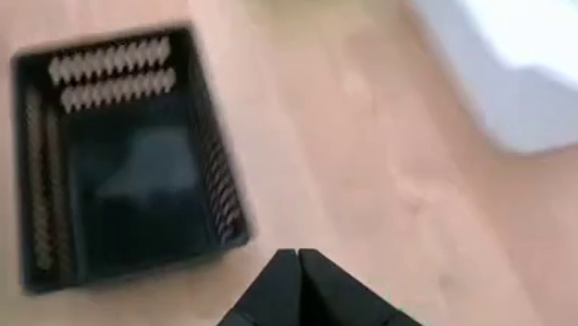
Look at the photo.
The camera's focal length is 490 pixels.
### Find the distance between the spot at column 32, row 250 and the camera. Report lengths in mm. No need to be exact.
213 millimeters

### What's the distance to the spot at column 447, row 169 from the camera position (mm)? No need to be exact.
322 millimeters

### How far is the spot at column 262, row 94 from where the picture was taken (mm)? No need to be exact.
341 millimeters

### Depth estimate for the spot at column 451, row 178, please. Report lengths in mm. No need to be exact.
319 millimeters

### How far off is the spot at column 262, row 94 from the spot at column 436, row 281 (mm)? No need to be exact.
166 millimeters

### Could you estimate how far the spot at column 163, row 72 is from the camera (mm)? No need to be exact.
317 millimeters

